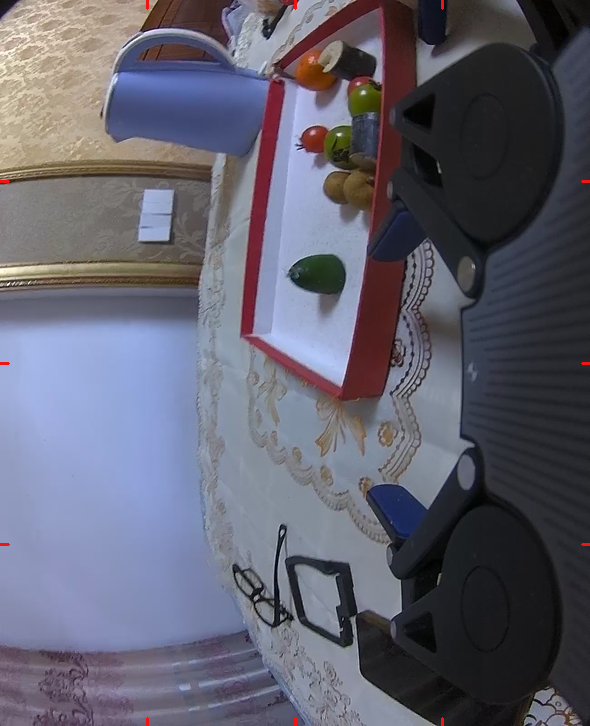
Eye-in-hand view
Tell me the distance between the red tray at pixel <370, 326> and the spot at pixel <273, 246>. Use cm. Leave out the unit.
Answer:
18.7
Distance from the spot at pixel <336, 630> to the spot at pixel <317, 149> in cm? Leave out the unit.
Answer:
43.4
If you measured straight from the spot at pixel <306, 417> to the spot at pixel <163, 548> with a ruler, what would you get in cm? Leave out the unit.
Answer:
88.5
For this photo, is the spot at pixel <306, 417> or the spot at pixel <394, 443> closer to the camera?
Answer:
spot at pixel <394, 443>
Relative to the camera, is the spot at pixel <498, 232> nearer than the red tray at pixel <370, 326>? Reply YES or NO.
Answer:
YES
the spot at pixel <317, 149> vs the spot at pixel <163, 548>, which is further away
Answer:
spot at pixel <163, 548>
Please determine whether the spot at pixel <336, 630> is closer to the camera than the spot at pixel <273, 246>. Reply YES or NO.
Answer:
YES
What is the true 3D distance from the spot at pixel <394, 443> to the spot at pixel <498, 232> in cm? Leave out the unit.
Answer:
17.0
